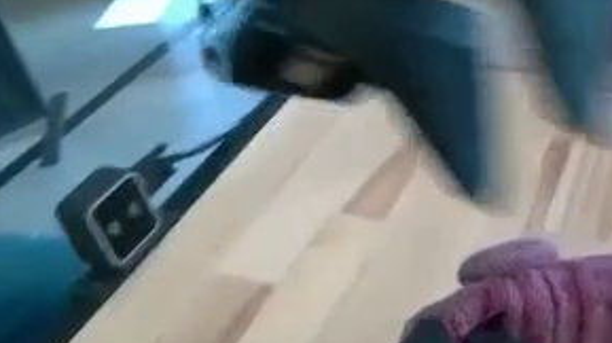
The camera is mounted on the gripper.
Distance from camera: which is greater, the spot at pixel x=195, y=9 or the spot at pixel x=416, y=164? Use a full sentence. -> Depth comparison of the spot at pixel x=195, y=9 and the spot at pixel x=416, y=164: the farther is the spot at pixel x=195, y=9.
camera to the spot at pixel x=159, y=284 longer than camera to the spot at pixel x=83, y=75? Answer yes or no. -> No.
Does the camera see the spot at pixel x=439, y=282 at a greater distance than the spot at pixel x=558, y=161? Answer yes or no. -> No.
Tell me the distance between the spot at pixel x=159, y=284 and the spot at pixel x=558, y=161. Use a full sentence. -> The Euclidean distance from the spot at pixel x=159, y=284 to the spot at pixel x=558, y=161 measures 26.1 cm.
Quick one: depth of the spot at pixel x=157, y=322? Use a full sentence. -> From the lens, the spot at pixel x=157, y=322 is about 39.3 cm away.
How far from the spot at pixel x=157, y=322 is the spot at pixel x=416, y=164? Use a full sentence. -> The straight-line distance between the spot at pixel x=416, y=164 and the spot at pixel x=157, y=322 is 19.3 cm.
